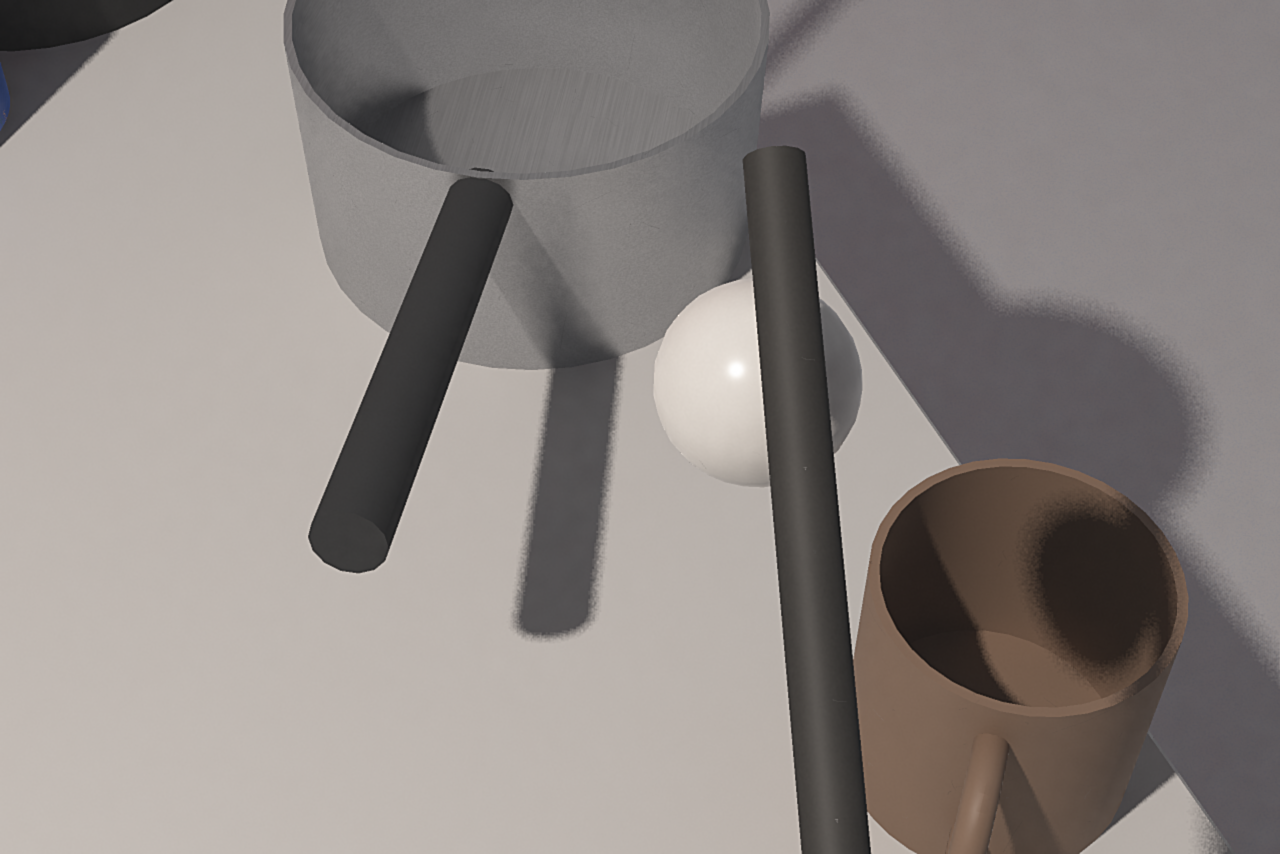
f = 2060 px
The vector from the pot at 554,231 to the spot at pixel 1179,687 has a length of 100.2 cm.
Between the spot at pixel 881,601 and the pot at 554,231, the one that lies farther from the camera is the pot at 554,231.
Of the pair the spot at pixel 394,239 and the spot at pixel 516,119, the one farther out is the spot at pixel 516,119.
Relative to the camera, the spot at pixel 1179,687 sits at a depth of 155.1 cm.
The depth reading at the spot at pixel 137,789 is 62.8 cm.
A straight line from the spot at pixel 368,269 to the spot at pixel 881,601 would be 25.2 cm long.
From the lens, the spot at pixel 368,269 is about 73.1 cm away.
